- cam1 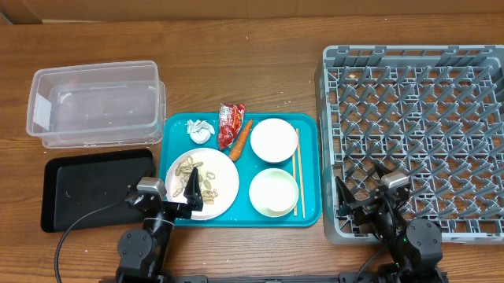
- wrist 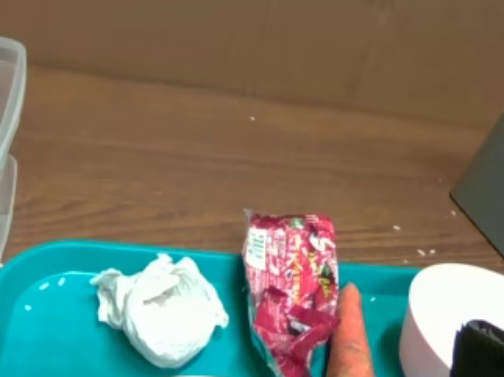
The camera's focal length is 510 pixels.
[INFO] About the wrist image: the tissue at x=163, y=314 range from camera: 27.8 cm
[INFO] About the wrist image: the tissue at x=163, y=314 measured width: 5.8 cm
